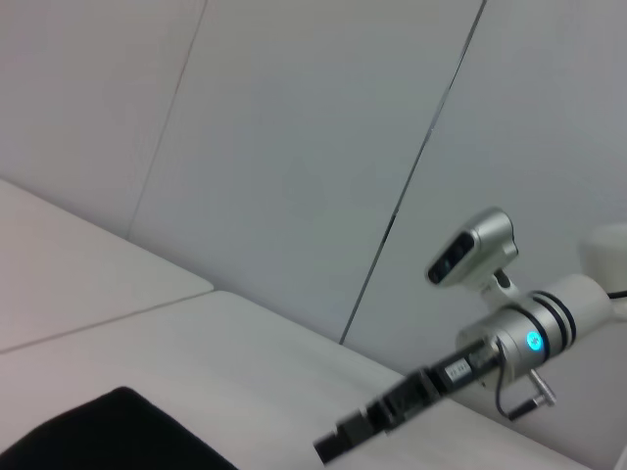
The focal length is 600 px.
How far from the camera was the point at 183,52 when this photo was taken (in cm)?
90.0

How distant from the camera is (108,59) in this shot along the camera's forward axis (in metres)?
0.932

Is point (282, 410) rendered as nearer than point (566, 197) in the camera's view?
Yes

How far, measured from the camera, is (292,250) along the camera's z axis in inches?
34.72

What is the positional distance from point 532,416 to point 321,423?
350 mm

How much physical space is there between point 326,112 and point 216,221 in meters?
0.235

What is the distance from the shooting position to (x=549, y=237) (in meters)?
0.787

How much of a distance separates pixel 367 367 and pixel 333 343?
66 millimetres

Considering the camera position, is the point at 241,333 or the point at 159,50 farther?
the point at 159,50

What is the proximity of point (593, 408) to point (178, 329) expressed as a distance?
536 mm

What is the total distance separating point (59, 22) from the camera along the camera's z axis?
37.23 inches

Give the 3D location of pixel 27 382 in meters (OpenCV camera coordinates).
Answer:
(-0.217, 0.112, 0.469)

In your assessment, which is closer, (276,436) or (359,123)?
(276,436)

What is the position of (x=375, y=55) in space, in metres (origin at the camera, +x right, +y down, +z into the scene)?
(0.095, -0.253, 0.827)

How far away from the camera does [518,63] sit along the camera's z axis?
2.556 feet

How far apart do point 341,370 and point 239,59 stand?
1.543 ft

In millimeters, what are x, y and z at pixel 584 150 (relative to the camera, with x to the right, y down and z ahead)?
(353, -112, 767)

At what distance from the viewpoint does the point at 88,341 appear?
573 millimetres

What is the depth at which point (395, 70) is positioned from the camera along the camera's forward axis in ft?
2.696

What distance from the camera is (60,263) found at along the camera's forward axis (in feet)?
2.414

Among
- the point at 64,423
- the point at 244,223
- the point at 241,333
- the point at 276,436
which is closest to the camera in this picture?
the point at 64,423

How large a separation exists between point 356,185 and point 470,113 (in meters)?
0.181

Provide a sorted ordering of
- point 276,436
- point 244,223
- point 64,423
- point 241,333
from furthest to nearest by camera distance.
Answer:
point 244,223
point 241,333
point 276,436
point 64,423
